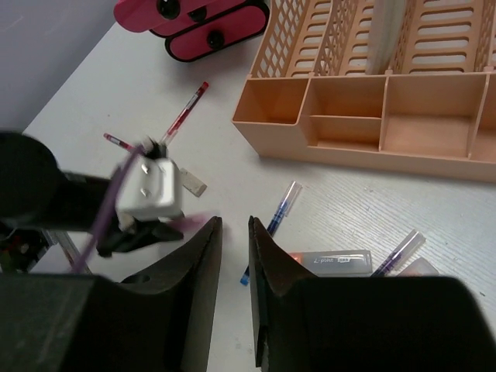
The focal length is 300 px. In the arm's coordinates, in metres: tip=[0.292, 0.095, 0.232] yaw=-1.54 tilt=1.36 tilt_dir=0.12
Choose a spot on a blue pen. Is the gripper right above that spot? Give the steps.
Blue pen: at (295, 187)
Where the gripper would land: (321, 287)
Offset right in the image ≈ -0.019 m
Offset up in the image ≈ 0.124 m
Image right, in the arm's axes = (cos(yaw), sin(yaw)) = (cos(-1.54), sin(-1.54)) = (0.031, -1.000)
Image up, in the arm's axes = (-sin(yaw), cos(yaw)) = (1.000, 0.031)
Move = offset right × image right + offset up × image up = -0.019 × (0.031, -1.000) + 0.124 × (1.000, 0.031) = (0.123, 0.023) m
Target = tip + move = (0.292, 0.095) + (0.123, 0.023) = (0.415, 0.118) m
Distance to move = √(0.123² + 0.023²) = 0.125 m
Lined up (within 0.02 m)? 0.125 ≥ 0.02, so no
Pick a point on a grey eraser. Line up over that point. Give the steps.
Grey eraser: at (191, 184)
Where the gripper would land: (321, 287)
Offset right in the image ≈ -0.173 m
Offset up in the image ≈ 0.155 m
Image right, in the arm's axes = (cos(yaw), sin(yaw)) = (cos(-1.54), sin(-1.54)) = (0.031, -1.000)
Image up, in the arm's axes = (-sin(yaw), cos(yaw)) = (1.000, 0.031)
Move = offset right × image right + offset up × image up = -0.173 × (0.031, -1.000) + 0.155 × (1.000, 0.031) = (0.150, 0.178) m
Target = tip + move = (0.292, 0.095) + (0.150, 0.178) = (0.442, 0.273) m
Distance to move = √(0.150² + 0.178²) = 0.233 m
Lined up before moving (within 0.02 m)? 0.233 ≥ 0.02, so no
